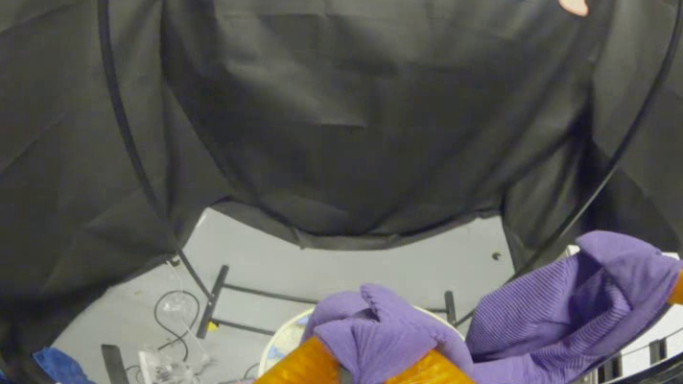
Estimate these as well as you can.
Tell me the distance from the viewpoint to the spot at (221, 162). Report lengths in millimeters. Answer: 1118 mm
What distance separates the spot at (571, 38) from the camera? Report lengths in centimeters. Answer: 74.3 cm
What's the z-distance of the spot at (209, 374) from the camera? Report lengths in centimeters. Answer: 67.6 cm
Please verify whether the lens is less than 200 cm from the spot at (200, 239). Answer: yes
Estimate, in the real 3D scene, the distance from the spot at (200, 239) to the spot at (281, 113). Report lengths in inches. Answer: 24.5 in
